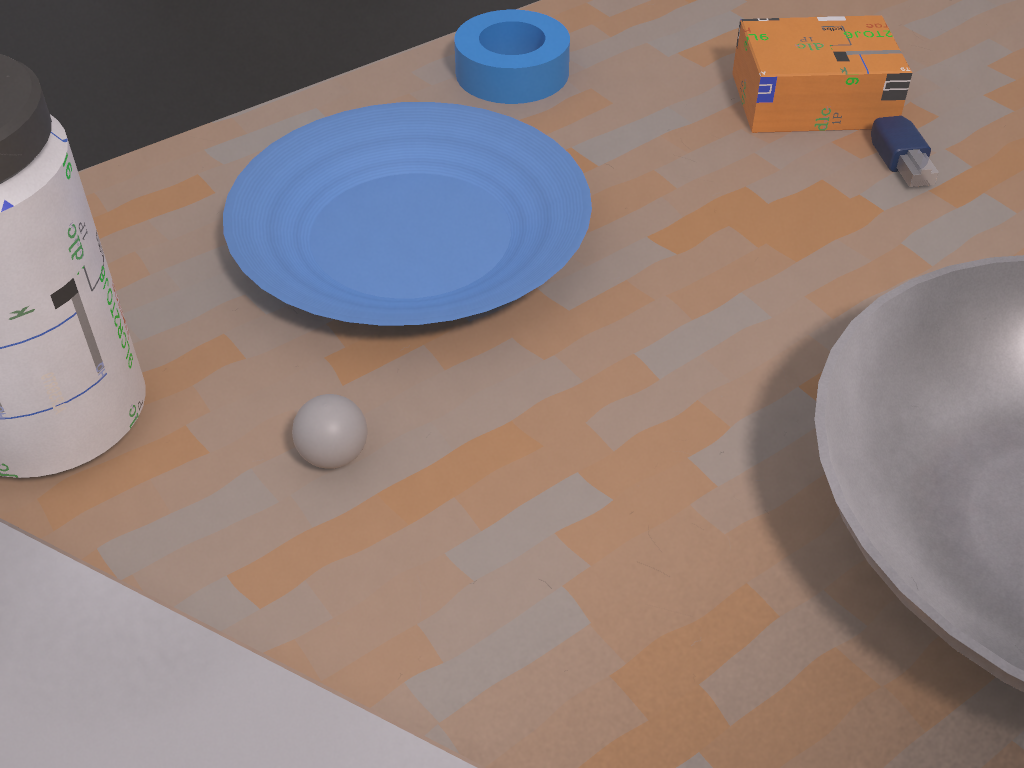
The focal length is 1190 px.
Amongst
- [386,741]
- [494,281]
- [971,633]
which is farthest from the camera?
[494,281]

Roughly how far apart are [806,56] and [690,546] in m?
0.263

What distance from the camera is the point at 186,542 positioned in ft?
1.264

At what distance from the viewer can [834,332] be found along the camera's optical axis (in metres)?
0.454

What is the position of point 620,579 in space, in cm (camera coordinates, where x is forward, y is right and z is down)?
(37.4, 3.4, 6.1)

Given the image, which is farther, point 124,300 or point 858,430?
point 124,300

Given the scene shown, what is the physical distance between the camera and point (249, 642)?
0.359 meters

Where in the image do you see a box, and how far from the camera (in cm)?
(819,73), 52.8 cm

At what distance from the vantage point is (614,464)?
408 mm

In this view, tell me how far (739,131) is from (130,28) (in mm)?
1788

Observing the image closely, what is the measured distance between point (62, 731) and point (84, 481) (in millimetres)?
102

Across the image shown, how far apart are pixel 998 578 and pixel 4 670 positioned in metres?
0.297

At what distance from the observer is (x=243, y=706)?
0.331m

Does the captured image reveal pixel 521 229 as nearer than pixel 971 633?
No

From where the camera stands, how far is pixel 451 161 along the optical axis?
52.1 cm

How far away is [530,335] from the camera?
0.453 meters

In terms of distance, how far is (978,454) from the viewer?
1.327 ft

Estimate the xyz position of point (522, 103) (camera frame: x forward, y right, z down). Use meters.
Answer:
(0.567, 0.005, -0.133)
